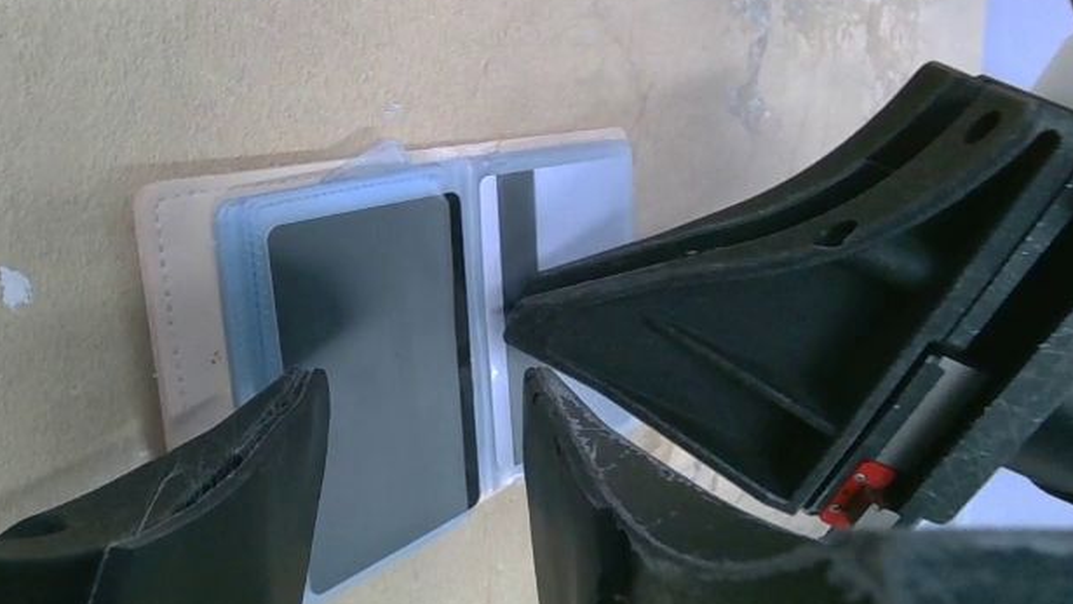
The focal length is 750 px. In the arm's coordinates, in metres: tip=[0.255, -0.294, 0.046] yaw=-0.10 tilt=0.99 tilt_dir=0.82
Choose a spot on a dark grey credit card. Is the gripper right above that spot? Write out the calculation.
Dark grey credit card: pixel (375, 340)
Where the gripper would land: (340, 360)
Offset right in the image: about 0.009 m
Offset up in the image: about 0.003 m
Image right, in the arm's axes = (cos(yaw), sin(yaw)) = (cos(-0.10), sin(-0.10)) = (0.995, -0.100)
Image up, in the arm's axes = (-sin(yaw), cos(yaw)) = (0.100, 0.995)
Move = offset right * image right + offset up * image up = 0.009 * (0.995, -0.100) + 0.003 * (0.100, 0.995) = (0.009, 0.002) m
New position = tip + move = (0.255, -0.294) + (0.009, 0.002) = (0.264, -0.292) m
Distance to move = sqrt(0.009^2 + 0.002^2) = 0.009 m
Lined up (within 0.02 m)? 0.009 < 0.02, so yes
